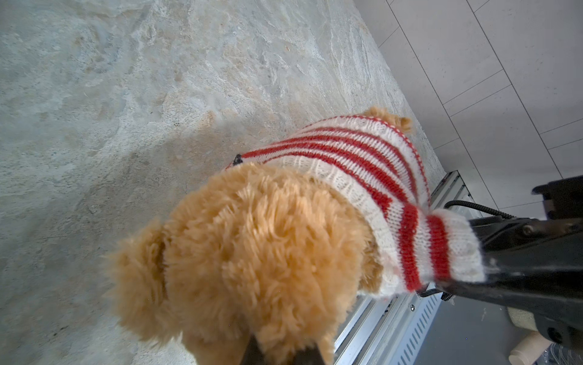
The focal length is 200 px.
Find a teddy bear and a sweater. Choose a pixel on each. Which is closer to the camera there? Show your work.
Teddy bear: pixel (310, 226), depth ≈ 7.7 cm
Sweater: pixel (353, 151), depth ≈ 12.7 cm
Compare the depths: 7.7 < 12.7
Closer: teddy bear
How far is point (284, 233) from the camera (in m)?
0.074
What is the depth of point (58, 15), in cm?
22.2
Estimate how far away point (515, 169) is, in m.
0.515
